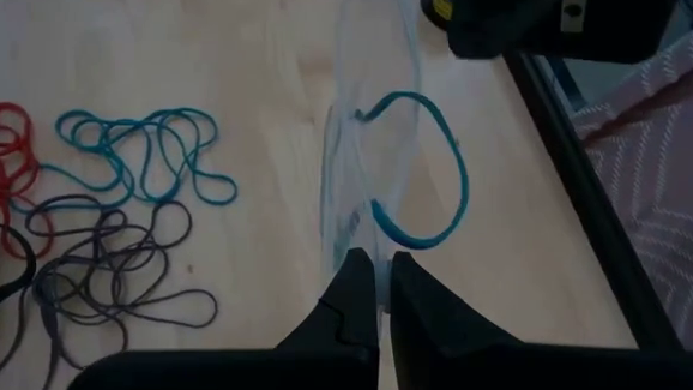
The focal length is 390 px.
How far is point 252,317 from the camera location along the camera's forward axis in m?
0.258

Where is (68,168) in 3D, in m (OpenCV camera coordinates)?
(-0.194, -0.018, 0.264)

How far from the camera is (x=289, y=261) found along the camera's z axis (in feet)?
0.911

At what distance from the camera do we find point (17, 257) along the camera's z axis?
0.236m

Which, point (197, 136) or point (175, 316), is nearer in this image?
point (175, 316)

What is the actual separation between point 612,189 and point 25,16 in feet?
3.560

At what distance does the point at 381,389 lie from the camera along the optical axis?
26.1 cm

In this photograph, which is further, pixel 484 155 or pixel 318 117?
pixel 484 155

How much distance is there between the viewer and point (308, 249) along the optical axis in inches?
11.18

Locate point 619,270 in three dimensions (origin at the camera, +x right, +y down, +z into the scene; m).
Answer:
(0.227, 0.063, 0.326)

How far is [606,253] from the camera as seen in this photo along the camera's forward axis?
0.332 meters

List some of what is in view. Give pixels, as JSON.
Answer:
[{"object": "teal rubber band", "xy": [431, 163]}]

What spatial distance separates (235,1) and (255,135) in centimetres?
13.6

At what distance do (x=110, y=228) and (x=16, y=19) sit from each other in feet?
0.622

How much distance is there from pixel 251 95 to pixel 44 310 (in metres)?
0.206

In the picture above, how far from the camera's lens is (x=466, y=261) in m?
0.310

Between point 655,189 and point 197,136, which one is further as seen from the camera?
point 655,189

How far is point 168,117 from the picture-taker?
0.295 meters
